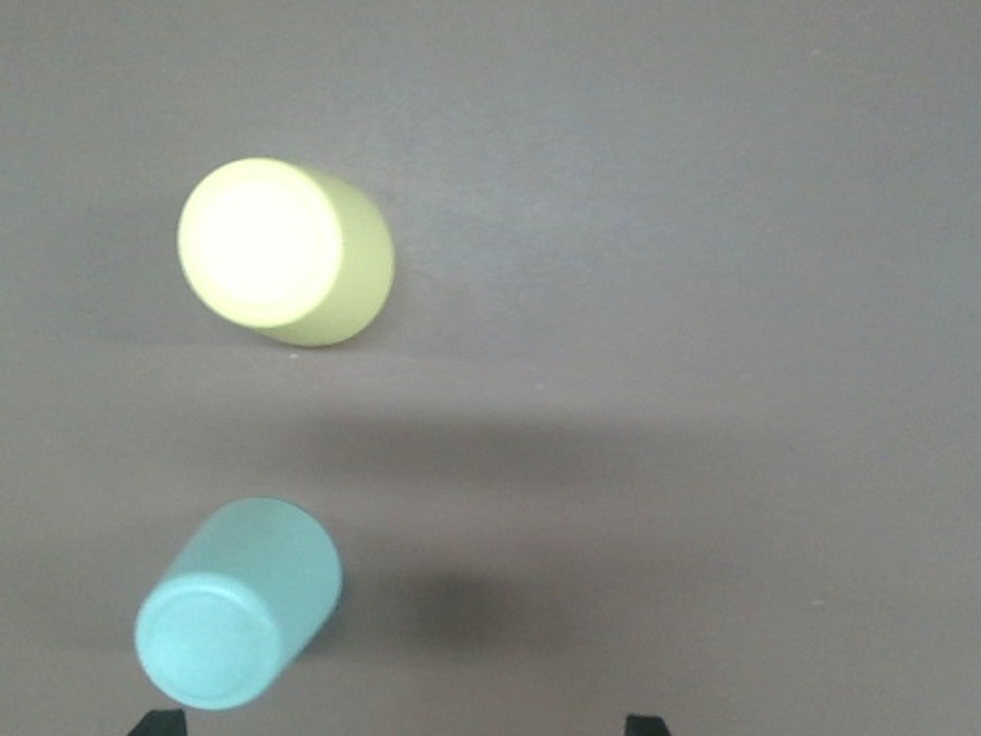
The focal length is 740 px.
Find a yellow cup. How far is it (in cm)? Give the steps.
Location: (286, 248)
Endpoints: (257, 330), (314, 171)
Size in pixels = √((314 - 257)² + (330 - 171)²) = 169 px
Actual size ≈ 5.8 cm
Distance from the camera = focal length × actual size / size in pixels = 740 × 5.8 / 169 = 25.4 cm
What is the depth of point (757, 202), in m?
0.325
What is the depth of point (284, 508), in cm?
34.7
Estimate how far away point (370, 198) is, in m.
0.327
